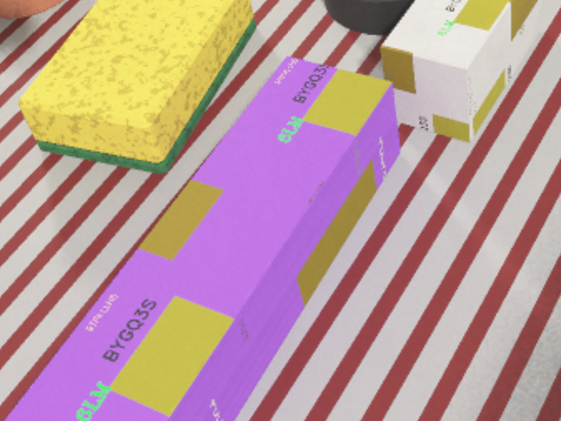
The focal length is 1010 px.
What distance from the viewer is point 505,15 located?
0.386 metres

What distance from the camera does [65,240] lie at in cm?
39.9

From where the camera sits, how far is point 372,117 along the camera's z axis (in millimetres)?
363

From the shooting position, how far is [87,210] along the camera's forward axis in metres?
0.408

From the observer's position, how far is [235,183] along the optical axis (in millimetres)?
349

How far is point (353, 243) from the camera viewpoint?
0.374 metres

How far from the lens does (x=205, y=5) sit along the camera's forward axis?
0.435 meters

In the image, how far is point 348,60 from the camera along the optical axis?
0.441 metres

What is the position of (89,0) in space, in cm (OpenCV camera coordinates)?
(-9.6, -10.6, 50.4)

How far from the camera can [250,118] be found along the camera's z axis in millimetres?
369
